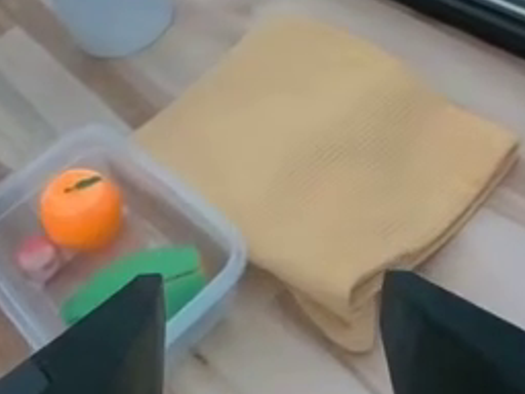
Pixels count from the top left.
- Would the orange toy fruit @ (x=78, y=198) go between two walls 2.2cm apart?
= Nope
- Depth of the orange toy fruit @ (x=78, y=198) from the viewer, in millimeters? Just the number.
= 416
